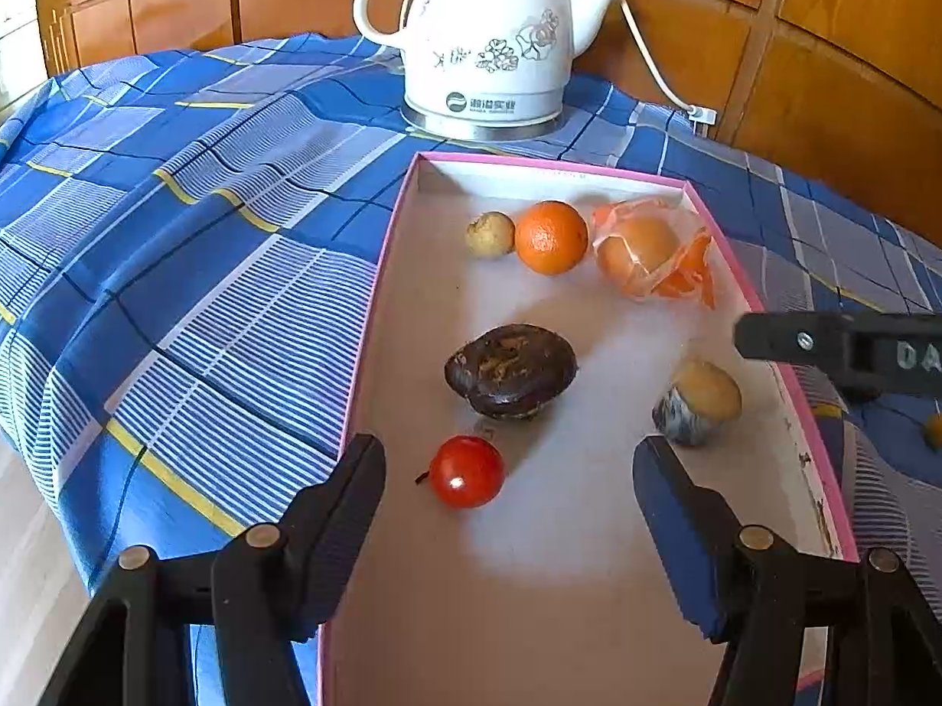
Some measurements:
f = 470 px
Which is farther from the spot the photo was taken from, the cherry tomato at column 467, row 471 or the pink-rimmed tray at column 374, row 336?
pink-rimmed tray

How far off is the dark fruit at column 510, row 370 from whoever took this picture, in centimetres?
17.0

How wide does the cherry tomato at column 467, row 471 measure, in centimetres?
2.5

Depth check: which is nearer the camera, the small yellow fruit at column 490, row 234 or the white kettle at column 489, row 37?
small yellow fruit

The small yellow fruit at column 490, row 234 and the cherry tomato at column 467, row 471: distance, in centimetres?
13.3

